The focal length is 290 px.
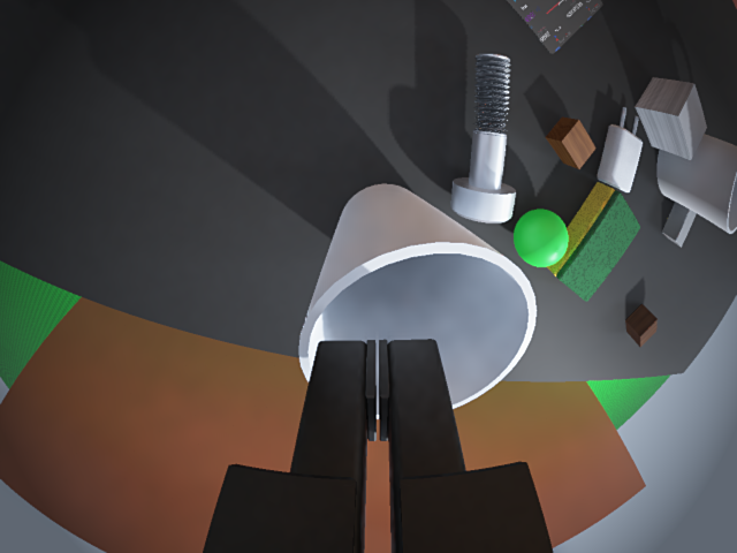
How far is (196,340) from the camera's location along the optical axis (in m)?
0.584

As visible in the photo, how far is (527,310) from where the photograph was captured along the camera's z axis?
8.6cm

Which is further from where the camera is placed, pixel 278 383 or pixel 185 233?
pixel 278 383

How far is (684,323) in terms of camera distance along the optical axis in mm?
318

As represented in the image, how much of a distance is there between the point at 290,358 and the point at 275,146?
0.574 metres

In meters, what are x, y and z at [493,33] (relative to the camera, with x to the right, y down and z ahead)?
(0.075, -0.146, 0.120)

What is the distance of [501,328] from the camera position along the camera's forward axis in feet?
0.352

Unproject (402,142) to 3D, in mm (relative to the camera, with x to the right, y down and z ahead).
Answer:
(20, -78, 157)

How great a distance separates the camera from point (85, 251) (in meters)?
0.167

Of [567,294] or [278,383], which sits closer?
[567,294]

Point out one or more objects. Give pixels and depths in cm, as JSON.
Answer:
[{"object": "block", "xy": [570, 142], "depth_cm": 14.1}, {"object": "bolt", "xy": [487, 149], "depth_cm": 13.5}, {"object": "sponge", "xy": [595, 241], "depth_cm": 17.1}, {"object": "cup", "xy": [420, 290], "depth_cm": 16.6}, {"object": "plug", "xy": [620, 154], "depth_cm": 14.5}, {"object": "ball", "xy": [540, 237], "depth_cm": 15.8}]

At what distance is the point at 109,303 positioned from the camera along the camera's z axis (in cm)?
19.7

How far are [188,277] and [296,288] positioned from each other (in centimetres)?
8.6

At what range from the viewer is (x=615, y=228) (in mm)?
166

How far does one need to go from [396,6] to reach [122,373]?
707 millimetres

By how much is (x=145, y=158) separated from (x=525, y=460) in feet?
2.815

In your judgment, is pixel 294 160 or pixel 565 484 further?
pixel 565 484

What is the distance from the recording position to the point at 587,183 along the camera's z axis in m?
0.174
